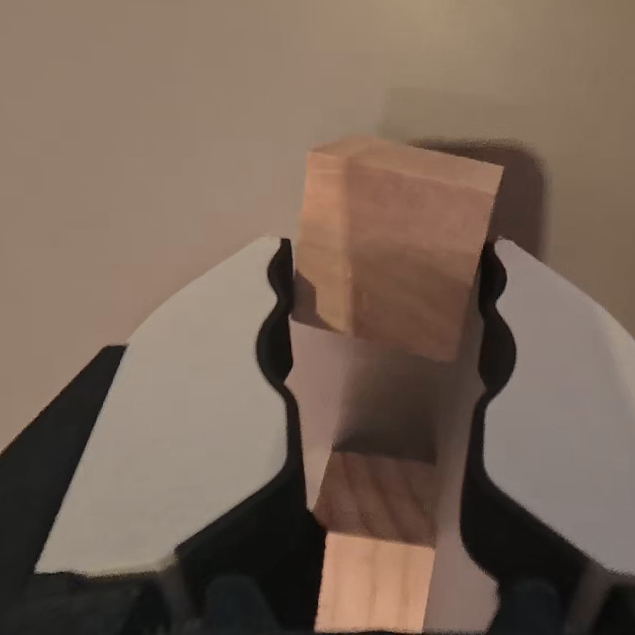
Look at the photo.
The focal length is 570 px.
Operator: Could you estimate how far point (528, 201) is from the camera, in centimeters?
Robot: 15.9 centimeters
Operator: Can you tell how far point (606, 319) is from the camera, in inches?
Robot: 3.7 inches
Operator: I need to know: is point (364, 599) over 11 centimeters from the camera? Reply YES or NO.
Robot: YES
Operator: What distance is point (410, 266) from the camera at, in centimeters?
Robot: 11.7 centimeters
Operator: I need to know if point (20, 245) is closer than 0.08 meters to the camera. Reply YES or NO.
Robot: NO
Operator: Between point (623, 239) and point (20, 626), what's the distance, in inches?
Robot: 6.4 inches
